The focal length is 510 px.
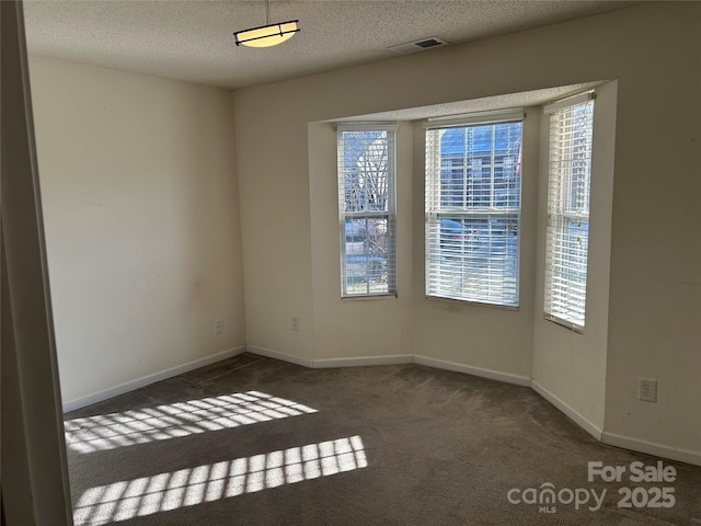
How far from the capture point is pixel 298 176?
169 inches

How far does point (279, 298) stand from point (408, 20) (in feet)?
8.58

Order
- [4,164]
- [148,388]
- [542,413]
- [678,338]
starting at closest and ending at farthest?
[4,164] → [678,338] → [542,413] → [148,388]

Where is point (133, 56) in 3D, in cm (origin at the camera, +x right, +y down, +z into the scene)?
(-145, -137, 340)

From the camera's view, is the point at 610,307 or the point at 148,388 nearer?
the point at 610,307

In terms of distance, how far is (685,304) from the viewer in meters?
2.68

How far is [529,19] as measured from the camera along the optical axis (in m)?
2.88

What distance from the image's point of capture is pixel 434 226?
4.20 m

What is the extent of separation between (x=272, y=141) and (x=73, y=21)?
1.91 metres

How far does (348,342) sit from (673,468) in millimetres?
2457

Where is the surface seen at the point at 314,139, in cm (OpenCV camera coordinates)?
(-29, -102, 421)

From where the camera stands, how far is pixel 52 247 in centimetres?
346

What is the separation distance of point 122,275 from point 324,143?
191 cm

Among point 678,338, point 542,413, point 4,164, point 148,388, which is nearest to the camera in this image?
point 4,164

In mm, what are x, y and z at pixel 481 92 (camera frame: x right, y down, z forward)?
(849, -1105, 3316)

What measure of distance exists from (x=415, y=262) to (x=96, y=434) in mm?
2656

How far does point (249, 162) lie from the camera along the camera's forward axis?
4.61 metres

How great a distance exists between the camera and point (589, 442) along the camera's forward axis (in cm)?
301

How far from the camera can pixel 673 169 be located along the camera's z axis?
2643mm

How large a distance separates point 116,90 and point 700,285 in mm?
3959

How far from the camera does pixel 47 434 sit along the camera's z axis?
2.14 ft

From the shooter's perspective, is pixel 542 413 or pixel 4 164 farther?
pixel 542 413

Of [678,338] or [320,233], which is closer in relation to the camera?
[678,338]
